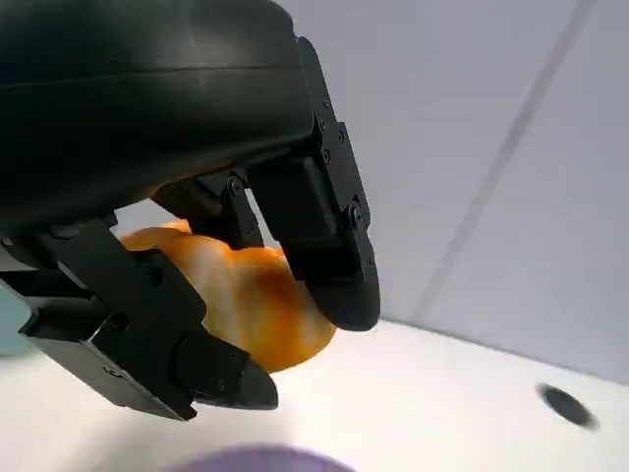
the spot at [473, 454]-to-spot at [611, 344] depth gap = 15.8 centimetres.
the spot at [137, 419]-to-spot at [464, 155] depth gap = 12.7 centimetres.
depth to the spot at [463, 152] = 38.9 centimetres.
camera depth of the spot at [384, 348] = 43.0 centimetres.
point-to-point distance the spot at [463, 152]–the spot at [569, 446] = 30.4 centimetres.
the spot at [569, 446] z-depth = 36.8 centimetres.
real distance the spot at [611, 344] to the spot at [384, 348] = 29.7 centimetres.
